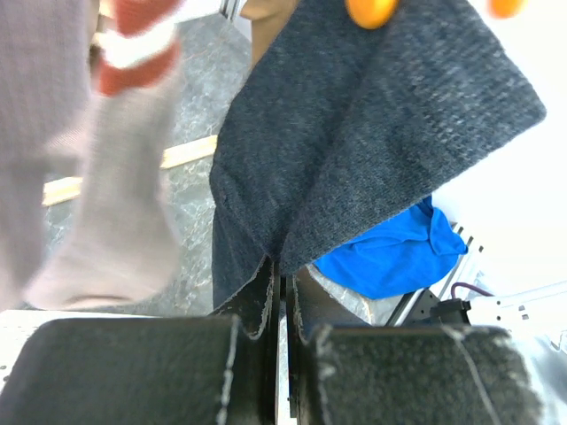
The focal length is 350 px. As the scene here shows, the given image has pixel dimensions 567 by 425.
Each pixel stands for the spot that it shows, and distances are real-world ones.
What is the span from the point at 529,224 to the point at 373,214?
0.724 meters

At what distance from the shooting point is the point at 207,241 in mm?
523

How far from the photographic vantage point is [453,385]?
0.098ft

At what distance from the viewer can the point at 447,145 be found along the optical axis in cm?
8.3

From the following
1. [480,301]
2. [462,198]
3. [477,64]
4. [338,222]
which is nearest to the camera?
[477,64]

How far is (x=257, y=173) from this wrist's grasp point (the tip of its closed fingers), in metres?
0.040

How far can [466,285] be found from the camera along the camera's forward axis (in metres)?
0.663

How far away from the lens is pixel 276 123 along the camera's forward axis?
0.123 metres

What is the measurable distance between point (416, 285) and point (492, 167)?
0.268 meters

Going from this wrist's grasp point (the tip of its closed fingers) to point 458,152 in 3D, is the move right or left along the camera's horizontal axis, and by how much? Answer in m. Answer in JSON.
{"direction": "right", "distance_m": 0.042}

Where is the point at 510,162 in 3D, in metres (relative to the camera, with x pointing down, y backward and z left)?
(-0.094, -0.626, -0.405)

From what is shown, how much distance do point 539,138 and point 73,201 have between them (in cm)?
73.7

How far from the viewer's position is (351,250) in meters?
0.600

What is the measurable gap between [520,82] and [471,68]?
0.035 feet

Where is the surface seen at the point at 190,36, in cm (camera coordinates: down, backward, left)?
(-37.0, -71.9, 20.4)

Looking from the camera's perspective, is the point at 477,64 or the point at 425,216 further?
the point at 425,216

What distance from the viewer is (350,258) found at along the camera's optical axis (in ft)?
1.952

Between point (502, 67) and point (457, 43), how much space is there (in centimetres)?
1.2

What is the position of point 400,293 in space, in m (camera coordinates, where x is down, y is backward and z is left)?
(0.140, -0.606, -0.197)

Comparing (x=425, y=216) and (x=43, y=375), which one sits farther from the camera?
(x=425, y=216)

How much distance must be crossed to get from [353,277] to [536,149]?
384mm

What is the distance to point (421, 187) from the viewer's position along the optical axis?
3.52 inches

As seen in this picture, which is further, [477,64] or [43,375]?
[477,64]

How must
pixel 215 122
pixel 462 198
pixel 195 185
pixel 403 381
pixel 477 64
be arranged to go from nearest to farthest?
pixel 403 381, pixel 477 64, pixel 195 185, pixel 215 122, pixel 462 198

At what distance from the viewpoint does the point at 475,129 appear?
8.0 cm

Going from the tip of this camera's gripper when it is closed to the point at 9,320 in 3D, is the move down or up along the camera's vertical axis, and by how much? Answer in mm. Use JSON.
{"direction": "down", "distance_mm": 80}

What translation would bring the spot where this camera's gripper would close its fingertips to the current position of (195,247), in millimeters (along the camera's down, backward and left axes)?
(31, -362, 136)
